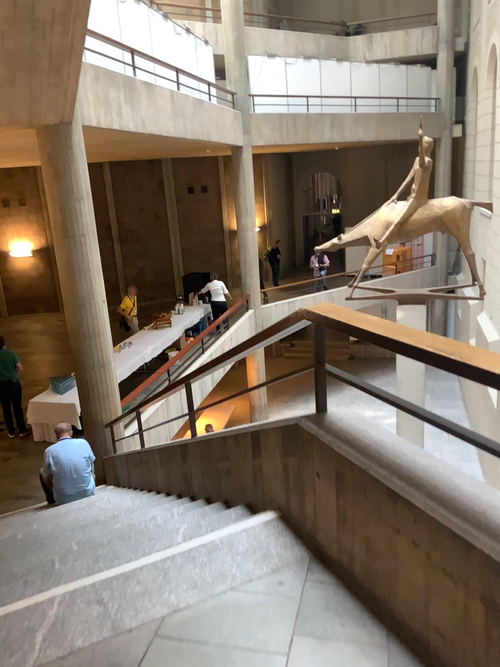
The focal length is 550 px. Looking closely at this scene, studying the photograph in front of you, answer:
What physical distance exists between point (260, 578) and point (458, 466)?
842 millimetres

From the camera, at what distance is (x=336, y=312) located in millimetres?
1942

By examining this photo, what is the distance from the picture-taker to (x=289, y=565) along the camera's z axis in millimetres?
2113

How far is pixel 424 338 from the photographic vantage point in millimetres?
1604

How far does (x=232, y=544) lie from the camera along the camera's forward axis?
2258 mm

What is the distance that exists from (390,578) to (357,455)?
38cm

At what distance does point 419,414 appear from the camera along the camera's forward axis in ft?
5.49

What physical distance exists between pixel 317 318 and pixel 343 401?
463 mm

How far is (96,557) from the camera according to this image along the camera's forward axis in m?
2.61

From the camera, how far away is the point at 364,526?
1.83 metres

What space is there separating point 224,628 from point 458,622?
0.77 m

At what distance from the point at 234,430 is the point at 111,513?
157 centimetres

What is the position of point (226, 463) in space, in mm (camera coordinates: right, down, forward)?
(-123, 758, 3045)

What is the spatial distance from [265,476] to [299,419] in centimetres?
44

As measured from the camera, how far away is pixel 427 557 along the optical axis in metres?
1.56

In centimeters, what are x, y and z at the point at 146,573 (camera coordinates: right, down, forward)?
(-40, 95, 213)

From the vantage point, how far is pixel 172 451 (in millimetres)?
3920

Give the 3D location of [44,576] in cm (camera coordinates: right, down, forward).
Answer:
(-94, 114, 253)
